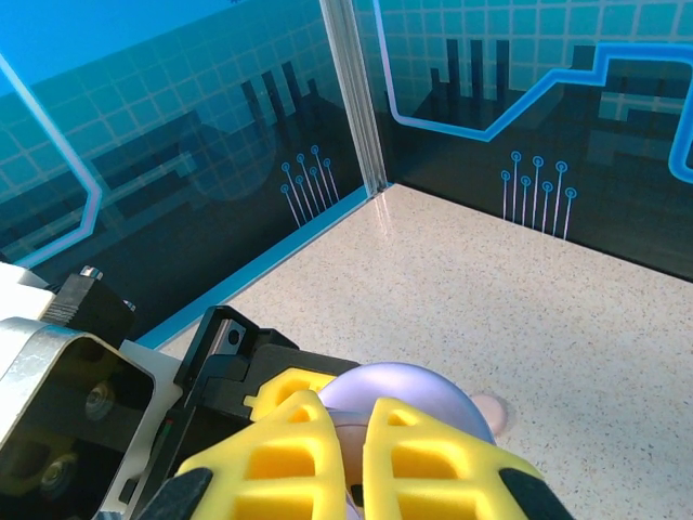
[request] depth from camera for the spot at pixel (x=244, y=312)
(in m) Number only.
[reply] 0.724
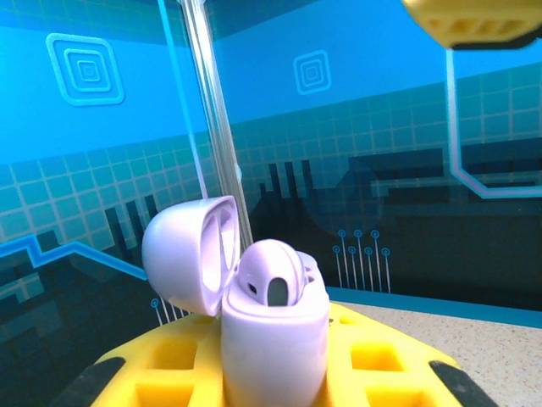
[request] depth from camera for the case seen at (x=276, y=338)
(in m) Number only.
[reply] 0.052
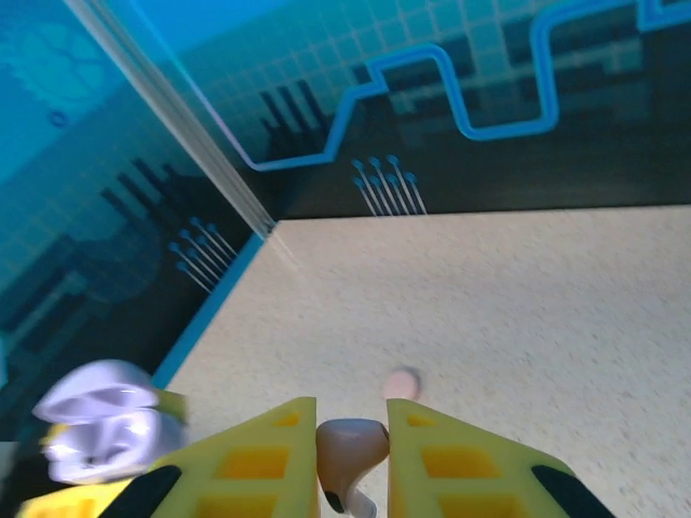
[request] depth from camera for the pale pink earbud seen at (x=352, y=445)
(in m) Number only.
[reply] 0.088
